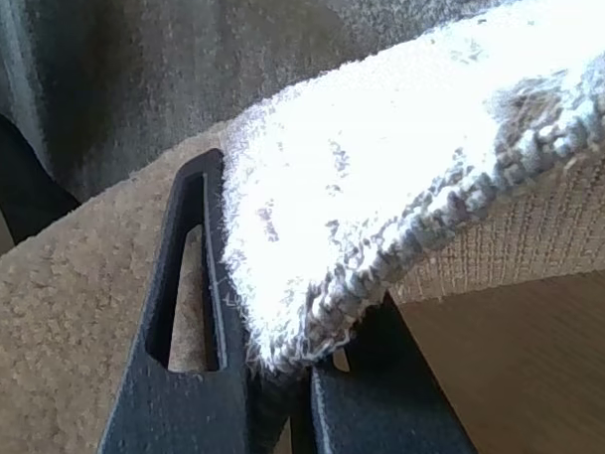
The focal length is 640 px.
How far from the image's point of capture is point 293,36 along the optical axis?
0.335m

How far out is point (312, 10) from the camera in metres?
0.320

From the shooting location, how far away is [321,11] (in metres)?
0.317

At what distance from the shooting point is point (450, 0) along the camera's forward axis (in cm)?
27.4

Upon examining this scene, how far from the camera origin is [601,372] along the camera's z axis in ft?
1.136
